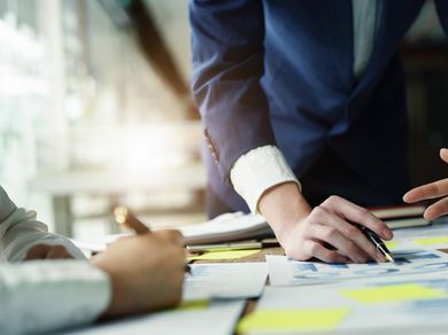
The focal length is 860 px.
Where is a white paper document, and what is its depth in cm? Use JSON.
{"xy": [394, 305], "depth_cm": 78.7}
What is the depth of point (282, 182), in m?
1.263
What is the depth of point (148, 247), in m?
0.819
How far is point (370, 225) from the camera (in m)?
1.061
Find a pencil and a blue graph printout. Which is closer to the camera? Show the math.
Pencil: pixel (134, 225), depth: about 82.5 cm
Blue graph printout: pixel (365, 271), depth: about 98.7 cm
Comparison: 82.5 < 98.7
Closer: pencil
